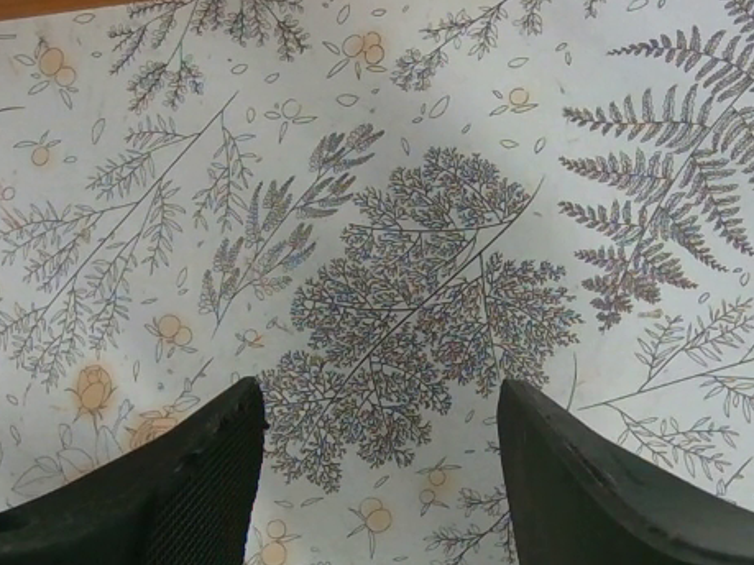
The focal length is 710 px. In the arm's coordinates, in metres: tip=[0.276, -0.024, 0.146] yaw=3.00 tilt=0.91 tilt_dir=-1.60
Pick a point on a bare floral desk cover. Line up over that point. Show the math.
Bare floral desk cover: at (580, 163)
Going straight down, the gripper lands at: (436, 365)
Gap right in the picture ~ 0.058 m
Gap up in the picture ~ 0.081 m
Picture right, in the arm's axes = (cos(yaw), sin(yaw)) = (cos(3.00), sin(3.00)) = (-0.990, 0.141)
Picture up, in the arm's axes = (-sin(yaw), cos(yaw)) = (-0.141, -0.990)
Move = gap right * picture right + gap up * picture up = 0.058 * (-0.990, 0.141) + 0.081 * (-0.141, -0.990) = (-0.069, -0.072) m
New position = tip + move = (0.276, -0.024) + (-0.069, -0.072) = (0.207, -0.096) m
Distance to move = sqrt((-0.069)**2 + (-0.072)**2) = 0.100 m
Lined up already (within 0.02 m)? 0.100 >= 0.02, so no
